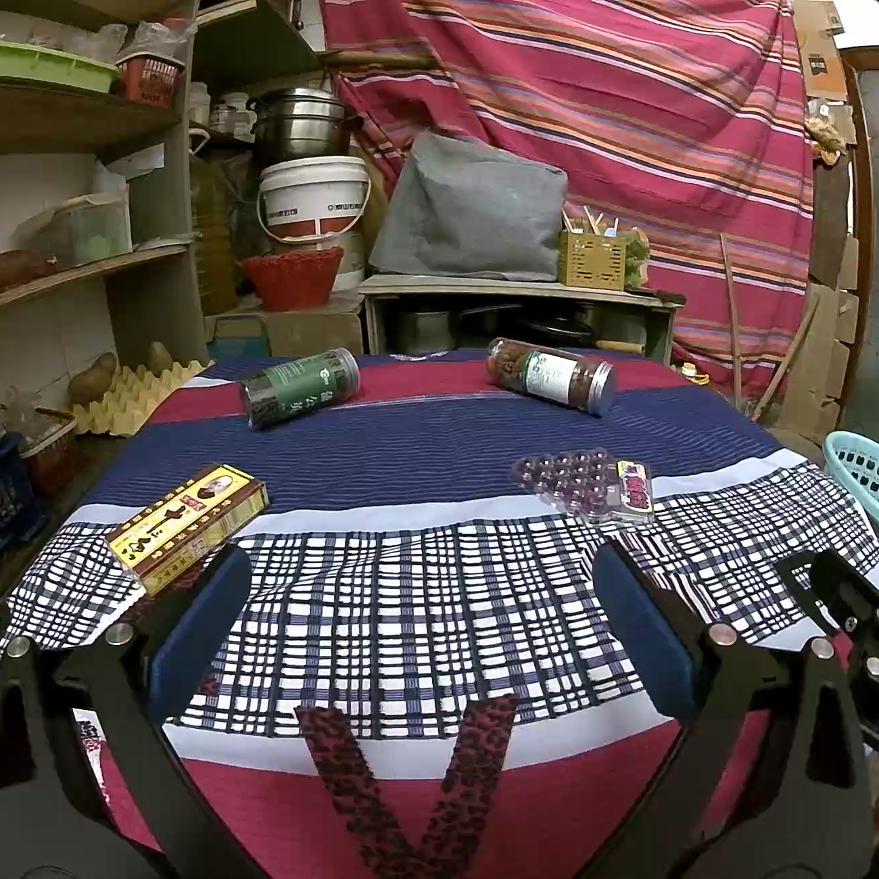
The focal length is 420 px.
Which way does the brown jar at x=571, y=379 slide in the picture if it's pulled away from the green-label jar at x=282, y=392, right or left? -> right
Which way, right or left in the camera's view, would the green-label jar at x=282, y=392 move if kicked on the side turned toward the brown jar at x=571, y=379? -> left
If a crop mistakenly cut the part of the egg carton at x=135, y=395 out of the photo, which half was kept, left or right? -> right
